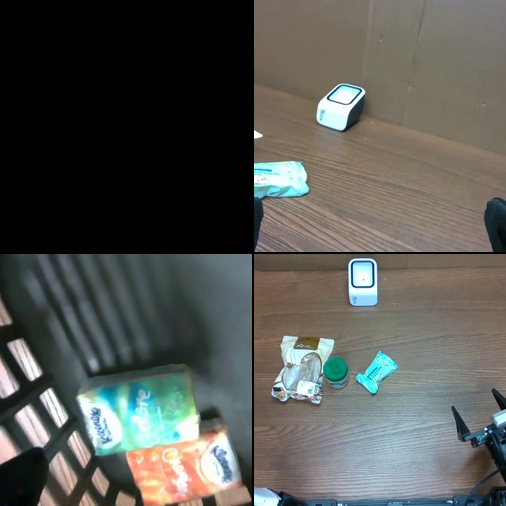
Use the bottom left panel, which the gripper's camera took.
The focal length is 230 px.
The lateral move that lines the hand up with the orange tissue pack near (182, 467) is 1.7 cm right.
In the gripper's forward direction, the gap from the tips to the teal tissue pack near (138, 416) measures 4.9 cm.
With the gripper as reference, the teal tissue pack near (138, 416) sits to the left.
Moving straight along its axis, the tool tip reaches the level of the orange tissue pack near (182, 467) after 4.3 cm.
